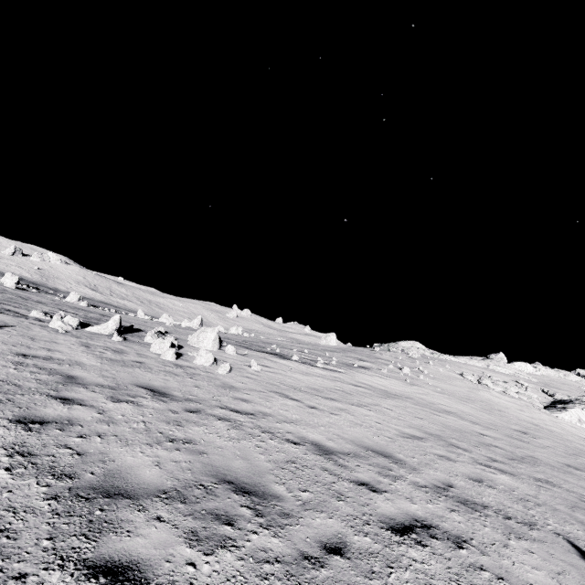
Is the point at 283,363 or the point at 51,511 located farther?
the point at 283,363

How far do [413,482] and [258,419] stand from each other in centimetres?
360

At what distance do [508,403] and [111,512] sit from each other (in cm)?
2890

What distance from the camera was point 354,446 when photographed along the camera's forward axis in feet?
23.1

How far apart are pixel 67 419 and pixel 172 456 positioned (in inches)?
76.7

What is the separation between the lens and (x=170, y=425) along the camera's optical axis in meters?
5.62

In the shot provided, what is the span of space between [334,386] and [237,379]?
521 centimetres

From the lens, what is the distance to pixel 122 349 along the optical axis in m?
10.7

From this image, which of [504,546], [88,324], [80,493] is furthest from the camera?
[88,324]

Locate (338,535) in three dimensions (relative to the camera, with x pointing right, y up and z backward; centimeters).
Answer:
(60, -314, -379)

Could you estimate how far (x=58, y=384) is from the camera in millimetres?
6191

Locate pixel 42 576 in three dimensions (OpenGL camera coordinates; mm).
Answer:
(-2017, -2289, -2359)

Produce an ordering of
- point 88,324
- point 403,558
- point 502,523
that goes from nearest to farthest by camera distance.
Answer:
1. point 403,558
2. point 502,523
3. point 88,324

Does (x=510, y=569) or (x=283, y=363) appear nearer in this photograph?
(x=510, y=569)

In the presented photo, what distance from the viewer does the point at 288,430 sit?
691cm

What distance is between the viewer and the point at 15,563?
2.40m

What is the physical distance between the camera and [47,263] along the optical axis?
220ft

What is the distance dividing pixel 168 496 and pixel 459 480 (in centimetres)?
646

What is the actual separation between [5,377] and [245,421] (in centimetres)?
491

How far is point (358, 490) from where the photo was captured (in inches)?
199

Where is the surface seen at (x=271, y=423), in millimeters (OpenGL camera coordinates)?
(-520, -3174, -7078)

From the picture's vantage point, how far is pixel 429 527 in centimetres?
450
